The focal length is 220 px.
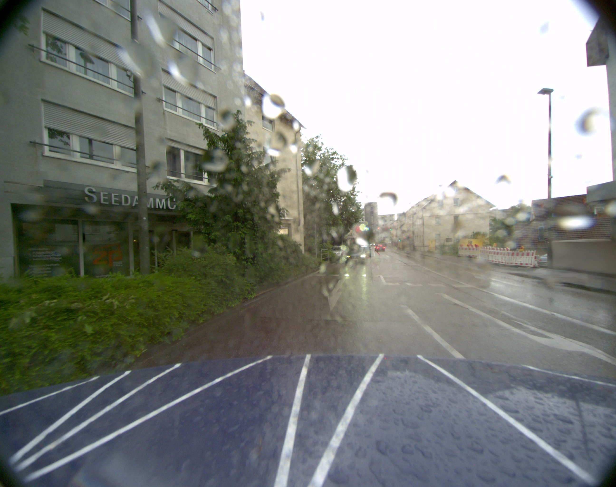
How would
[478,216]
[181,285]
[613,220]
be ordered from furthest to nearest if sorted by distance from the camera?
[478,216], [613,220], [181,285]

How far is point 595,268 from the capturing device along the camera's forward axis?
9.03 meters

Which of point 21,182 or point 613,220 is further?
point 613,220

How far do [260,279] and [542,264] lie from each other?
17.4 meters

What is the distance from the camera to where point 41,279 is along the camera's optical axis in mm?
7661

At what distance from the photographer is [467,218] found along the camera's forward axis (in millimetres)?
35361

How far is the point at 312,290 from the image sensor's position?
8342 mm

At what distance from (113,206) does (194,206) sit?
2635mm

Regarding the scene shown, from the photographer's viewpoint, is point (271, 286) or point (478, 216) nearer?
point (271, 286)

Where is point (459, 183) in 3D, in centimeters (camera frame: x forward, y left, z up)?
(3559, -2467, 1025)

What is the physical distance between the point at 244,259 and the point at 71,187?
18.4ft

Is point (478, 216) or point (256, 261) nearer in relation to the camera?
point (256, 261)

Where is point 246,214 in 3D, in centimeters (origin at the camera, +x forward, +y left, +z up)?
(660, 192, 95)

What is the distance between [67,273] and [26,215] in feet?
7.47

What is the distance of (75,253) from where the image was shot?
8325 millimetres

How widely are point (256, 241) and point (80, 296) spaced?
4216 millimetres

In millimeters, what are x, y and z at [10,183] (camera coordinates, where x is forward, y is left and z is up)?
(5563, 7689, 1603)

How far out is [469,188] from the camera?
3488cm

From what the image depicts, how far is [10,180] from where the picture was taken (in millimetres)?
5595

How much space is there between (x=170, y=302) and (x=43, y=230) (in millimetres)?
14141

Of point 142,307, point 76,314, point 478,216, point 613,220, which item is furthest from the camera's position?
point 478,216

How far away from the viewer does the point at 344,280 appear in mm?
10791

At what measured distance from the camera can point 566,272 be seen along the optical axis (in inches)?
386
